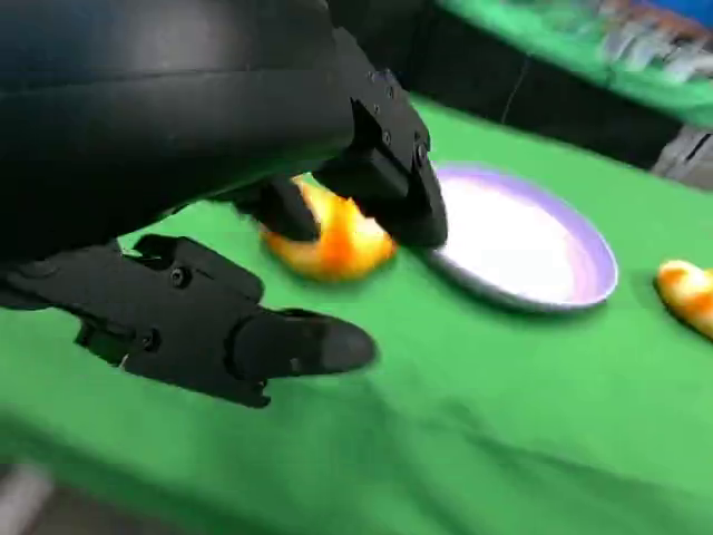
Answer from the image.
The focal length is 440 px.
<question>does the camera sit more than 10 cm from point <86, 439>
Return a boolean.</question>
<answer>true</answer>
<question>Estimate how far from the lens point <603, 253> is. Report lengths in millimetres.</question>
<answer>392 mm</answer>
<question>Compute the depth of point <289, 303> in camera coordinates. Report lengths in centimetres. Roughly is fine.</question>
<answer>28 cm</answer>
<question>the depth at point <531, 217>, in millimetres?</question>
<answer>437 mm</answer>
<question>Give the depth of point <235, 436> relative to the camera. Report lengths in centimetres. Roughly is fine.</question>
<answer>21 cm</answer>
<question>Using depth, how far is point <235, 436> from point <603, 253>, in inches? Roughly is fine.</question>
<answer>14 in</answer>
